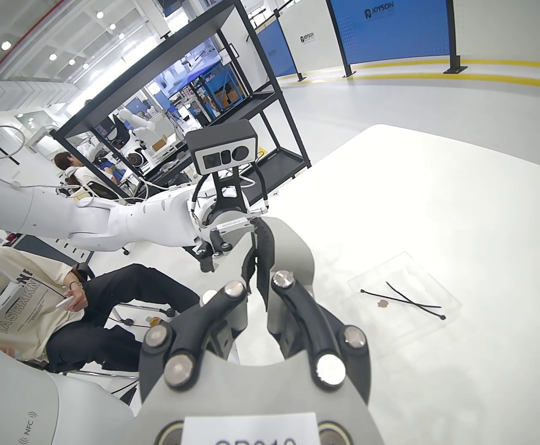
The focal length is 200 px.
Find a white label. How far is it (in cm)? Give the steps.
Pixel: (285, 428)
Edges: (183, 428), (317, 428)
Size in the image = 317 - 183 = 134 px
Real size ≈ 3.4 cm
Distance from the camera = focal length × real size / size in the image = 200 × 3.4 / 134 = 5.1 cm
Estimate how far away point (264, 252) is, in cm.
10.6
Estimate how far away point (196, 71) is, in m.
3.60
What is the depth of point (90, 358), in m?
0.76
